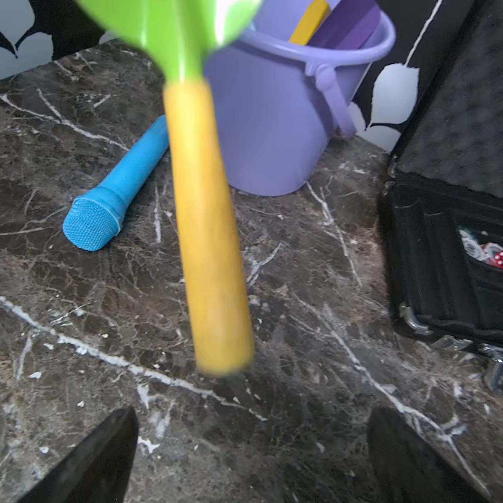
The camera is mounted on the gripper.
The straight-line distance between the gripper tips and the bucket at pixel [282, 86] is 0.246 meters.
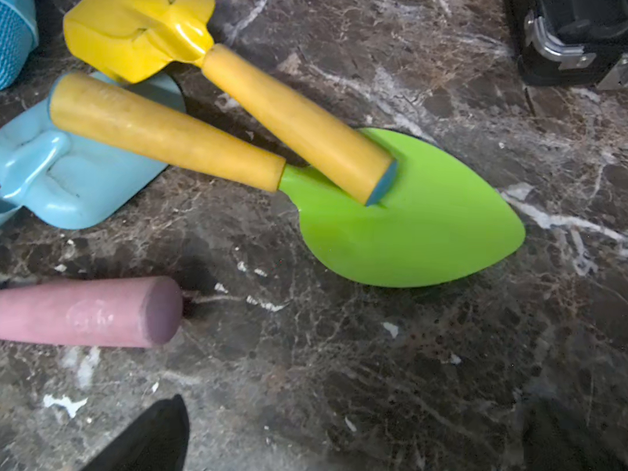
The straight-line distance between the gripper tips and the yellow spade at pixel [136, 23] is 0.194 meters.
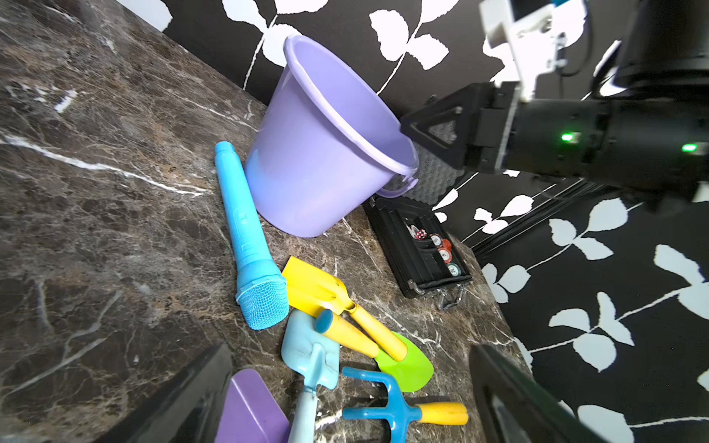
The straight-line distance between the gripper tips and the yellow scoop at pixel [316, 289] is 0.210 meters.
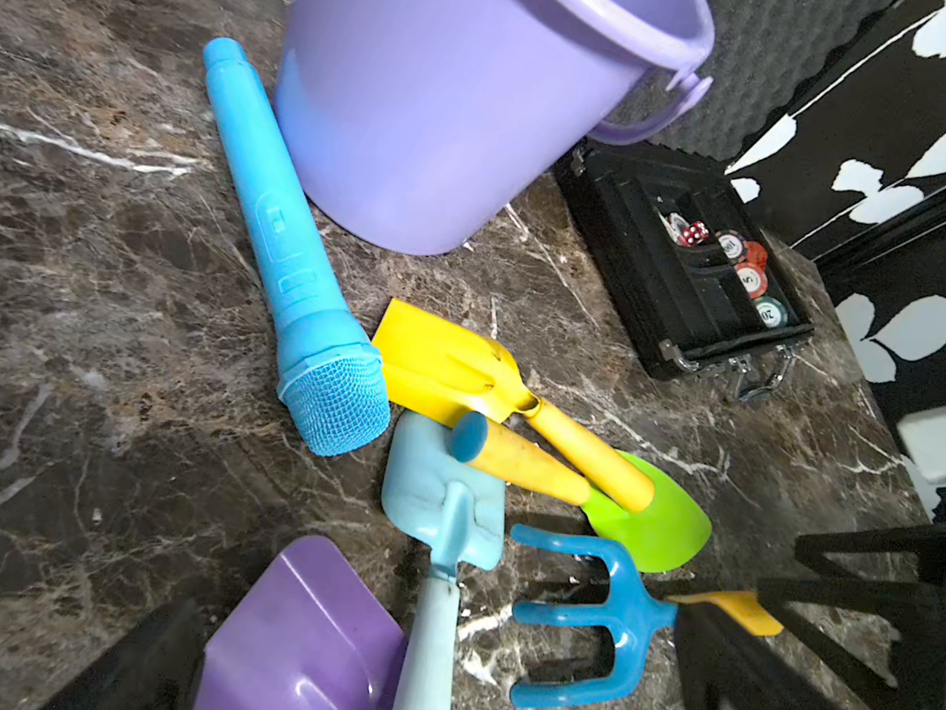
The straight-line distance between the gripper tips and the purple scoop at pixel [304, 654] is 0.124 meters.
